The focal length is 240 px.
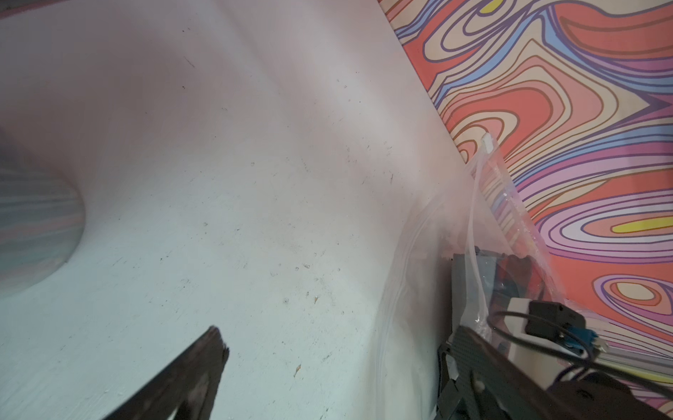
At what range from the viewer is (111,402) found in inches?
6.31

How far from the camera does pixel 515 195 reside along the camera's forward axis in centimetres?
51.8

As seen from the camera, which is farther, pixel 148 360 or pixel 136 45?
pixel 136 45

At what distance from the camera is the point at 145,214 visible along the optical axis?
0.604 feet

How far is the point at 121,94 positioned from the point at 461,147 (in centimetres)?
57.2

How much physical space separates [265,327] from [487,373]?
19.6 centimetres

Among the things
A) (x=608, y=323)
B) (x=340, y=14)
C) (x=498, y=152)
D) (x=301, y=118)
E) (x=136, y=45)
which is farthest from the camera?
(x=608, y=323)

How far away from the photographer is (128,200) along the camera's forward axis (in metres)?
0.180

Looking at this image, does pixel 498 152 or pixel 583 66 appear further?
pixel 498 152

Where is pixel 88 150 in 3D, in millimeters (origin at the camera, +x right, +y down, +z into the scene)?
(-177, -40, 171)

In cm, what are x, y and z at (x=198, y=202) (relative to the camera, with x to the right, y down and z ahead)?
(-11.8, -0.6, 20.6)

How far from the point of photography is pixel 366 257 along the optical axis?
0.311 metres

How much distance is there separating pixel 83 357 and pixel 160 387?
0.492ft

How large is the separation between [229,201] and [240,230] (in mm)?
27

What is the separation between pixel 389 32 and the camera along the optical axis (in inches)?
16.44

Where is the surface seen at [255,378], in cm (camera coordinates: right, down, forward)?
(-7.1, 14.0, 21.3)

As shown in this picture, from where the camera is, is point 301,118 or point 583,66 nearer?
point 301,118

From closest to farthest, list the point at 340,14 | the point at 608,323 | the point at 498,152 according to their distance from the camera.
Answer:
the point at 340,14 → the point at 498,152 → the point at 608,323

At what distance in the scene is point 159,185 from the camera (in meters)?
0.192

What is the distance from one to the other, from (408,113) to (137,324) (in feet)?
1.410

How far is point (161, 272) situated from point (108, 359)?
57 millimetres

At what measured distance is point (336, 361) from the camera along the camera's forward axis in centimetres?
26.4

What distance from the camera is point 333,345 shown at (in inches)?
10.40
